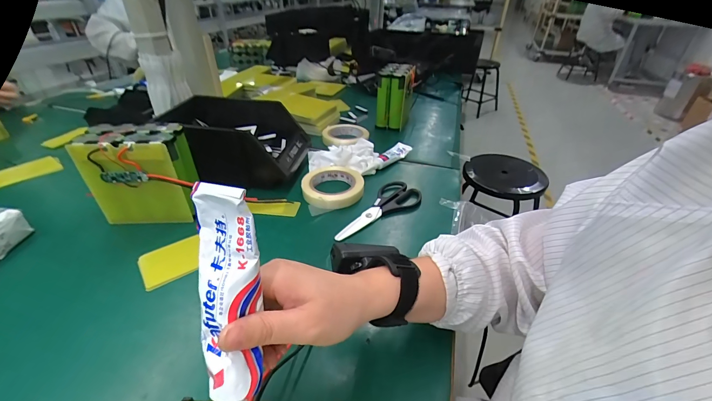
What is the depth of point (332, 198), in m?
0.581
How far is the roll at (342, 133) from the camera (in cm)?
78.6
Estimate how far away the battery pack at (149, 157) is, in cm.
50.2
